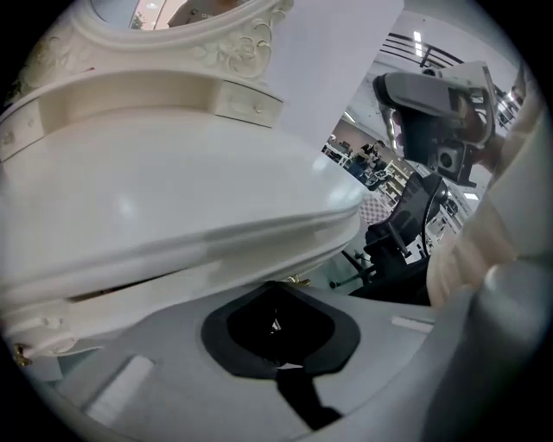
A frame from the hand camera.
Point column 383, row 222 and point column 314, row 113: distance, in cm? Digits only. 87.9
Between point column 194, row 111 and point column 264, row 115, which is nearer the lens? point column 194, row 111
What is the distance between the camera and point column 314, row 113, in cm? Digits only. 51.0
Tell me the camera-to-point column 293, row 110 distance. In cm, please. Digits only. 44.0
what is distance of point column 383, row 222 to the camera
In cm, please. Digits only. 82.9
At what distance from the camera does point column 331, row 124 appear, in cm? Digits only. 63.5
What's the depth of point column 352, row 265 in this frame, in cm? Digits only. 123.2
